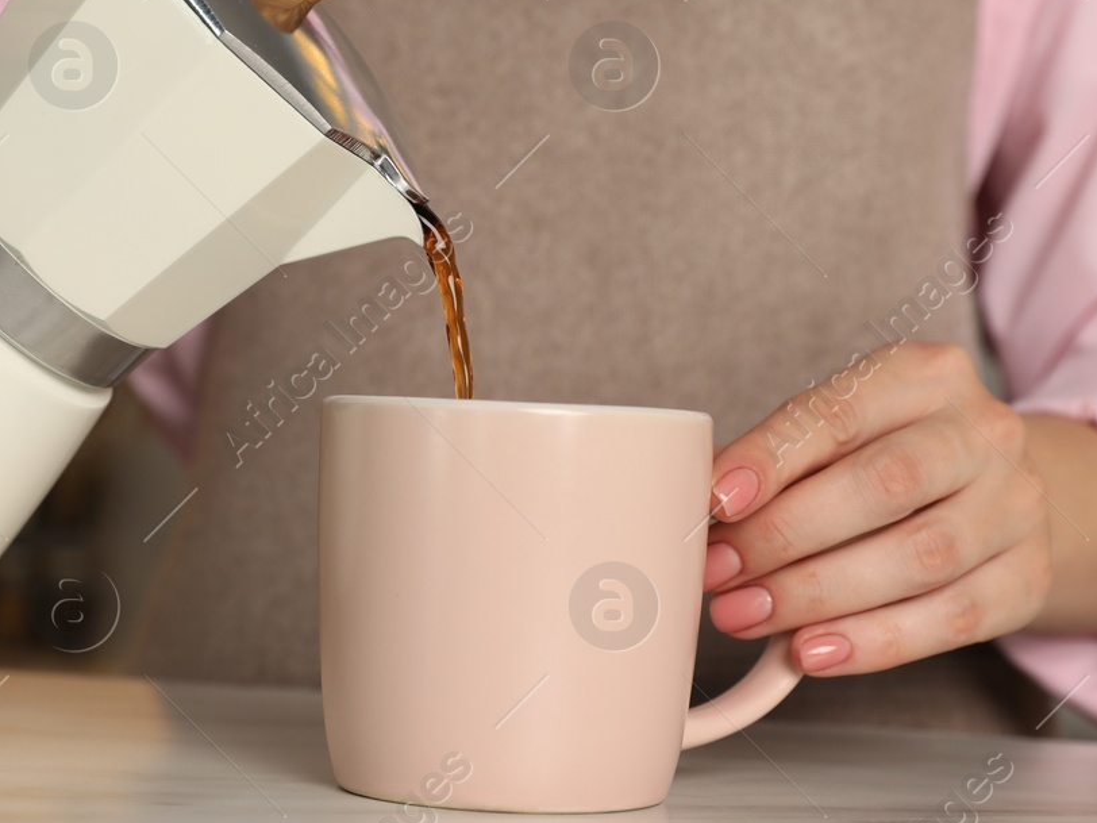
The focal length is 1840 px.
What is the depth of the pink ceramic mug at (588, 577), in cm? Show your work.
Endpoints: (322, 670), (800, 670)
Actual size ≈ 13.0 cm
Apparent size = 800 - 322 = 478 px
Depth = focal length × actual size / apparent size = 1840 × 13.0 / 478 = 50.0 cm
